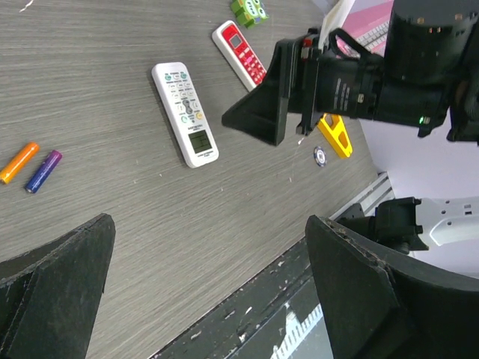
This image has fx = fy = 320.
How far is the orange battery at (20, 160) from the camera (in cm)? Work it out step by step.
Real size ≈ 4.3 cm
Endpoints: (1, 180), (37, 143)
Apparent size = √((37 − 1)² + (180 − 143)²) = 52 px
Distance = focal length × real size ÷ apparent size = 320 × 4.3 ÷ 52 = 26.5 cm
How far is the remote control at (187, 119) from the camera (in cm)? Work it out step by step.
Real size ≈ 13.1 cm
Endpoints: (166, 63), (204, 163)
Apparent size = √((204 − 166)² + (163 − 63)²) = 107 px
Distance = focal length × real size ÷ apparent size = 320 × 13.1 ÷ 107 = 39.2 cm
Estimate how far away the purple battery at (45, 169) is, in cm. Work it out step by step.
Real size ≈ 4.4 cm
Endpoints: (28, 192), (58, 152)
Apparent size = √((58 − 28)² + (192 − 152)²) = 50 px
Distance = focal length × real size ÷ apparent size = 320 × 4.4 ÷ 50 = 28.2 cm
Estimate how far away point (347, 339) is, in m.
0.105
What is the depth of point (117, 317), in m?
0.314
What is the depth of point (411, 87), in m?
0.274
